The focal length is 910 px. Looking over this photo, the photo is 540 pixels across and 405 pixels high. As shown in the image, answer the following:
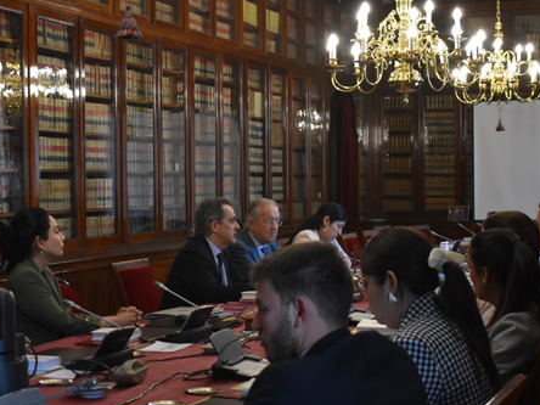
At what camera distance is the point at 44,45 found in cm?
564

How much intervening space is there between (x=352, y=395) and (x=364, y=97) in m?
9.58

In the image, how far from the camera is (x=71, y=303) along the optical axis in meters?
4.13

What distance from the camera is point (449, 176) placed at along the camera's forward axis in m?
11.2

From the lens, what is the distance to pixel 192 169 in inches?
288

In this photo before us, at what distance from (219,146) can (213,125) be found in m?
0.19

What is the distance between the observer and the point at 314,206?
382 inches

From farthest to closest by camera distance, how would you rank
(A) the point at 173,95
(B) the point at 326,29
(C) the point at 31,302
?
(B) the point at 326,29 > (A) the point at 173,95 > (C) the point at 31,302

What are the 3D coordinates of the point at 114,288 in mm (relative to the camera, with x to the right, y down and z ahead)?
(-1097, 611, 6409)

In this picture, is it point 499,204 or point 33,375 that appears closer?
point 33,375

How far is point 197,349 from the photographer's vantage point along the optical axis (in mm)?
3308

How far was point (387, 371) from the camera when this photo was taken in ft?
5.98

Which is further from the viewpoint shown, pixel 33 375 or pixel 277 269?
pixel 33 375

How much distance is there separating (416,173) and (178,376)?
28.4ft

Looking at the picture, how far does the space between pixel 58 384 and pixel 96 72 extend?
3.77m

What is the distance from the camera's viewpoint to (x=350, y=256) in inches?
286

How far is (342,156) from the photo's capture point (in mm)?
10285

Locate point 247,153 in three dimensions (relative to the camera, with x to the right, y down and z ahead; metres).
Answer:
(-0.20, -0.44, 8.25)

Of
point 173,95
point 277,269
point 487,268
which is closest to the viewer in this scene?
point 277,269

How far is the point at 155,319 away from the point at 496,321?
1639 mm

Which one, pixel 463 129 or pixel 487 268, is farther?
pixel 463 129

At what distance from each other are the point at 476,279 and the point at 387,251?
0.79 metres

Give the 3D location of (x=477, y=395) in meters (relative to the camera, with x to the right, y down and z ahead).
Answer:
(0.51, 0.48, 2.27)
